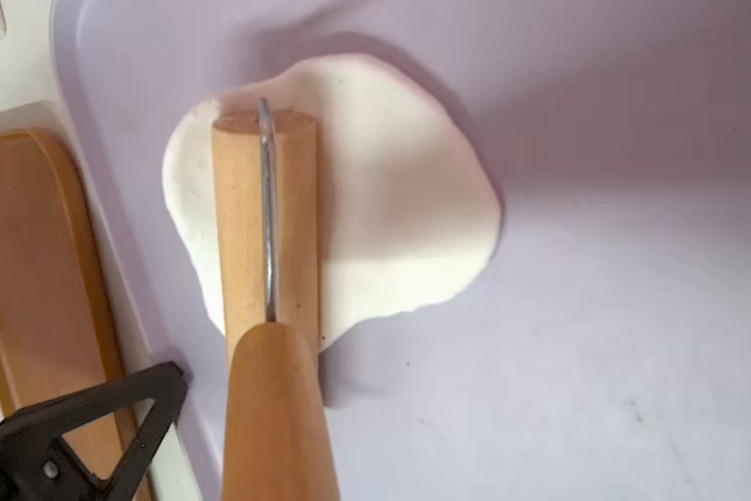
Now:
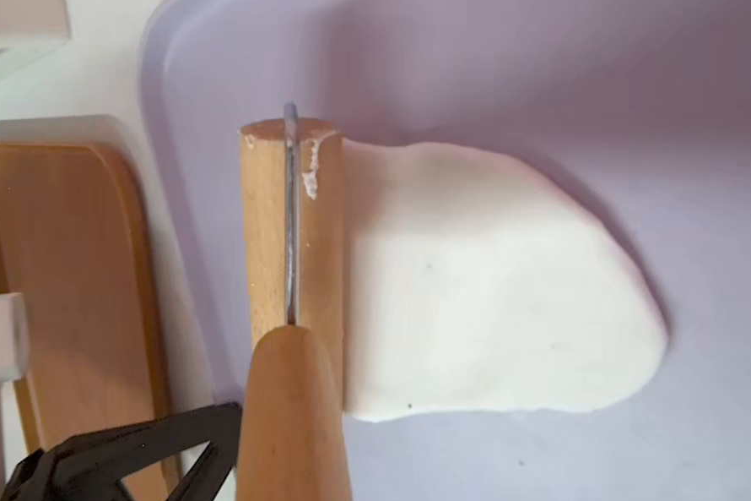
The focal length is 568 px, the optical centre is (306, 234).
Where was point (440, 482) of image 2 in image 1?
[348, 404]
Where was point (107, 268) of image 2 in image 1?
[59, 250]
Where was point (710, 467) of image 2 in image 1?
[557, 338]
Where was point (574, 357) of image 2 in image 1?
[437, 255]
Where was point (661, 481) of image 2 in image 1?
[520, 361]
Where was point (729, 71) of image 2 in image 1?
out of view
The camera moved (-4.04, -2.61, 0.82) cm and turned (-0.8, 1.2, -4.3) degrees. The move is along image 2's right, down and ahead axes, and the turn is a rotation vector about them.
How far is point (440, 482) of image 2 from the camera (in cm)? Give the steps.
Match in image 1: (348, 404)
Lens distortion: small, but non-square pixels can throw off triangulation
Depth: about 20.0 cm
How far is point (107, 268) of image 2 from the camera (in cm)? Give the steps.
Match in image 1: (59, 250)
Lens distortion: small
With the camera's turn undone = (59, 250) rotated by (0.8, -1.2, 4.3) degrees = (45, 223)
Shift in x = 45 - 107 = -62 px
Pixels from centre = 45 - 306 = -261 px
Depth = (focal length * move right - pixels from centre * move ahead) / shift = (568 * (-4.04) - (-261) * 0.82) / (-62) = (-2294.72 - (-214.02)) / (-62) = -2080.7 / (-62) = 33.6 cm
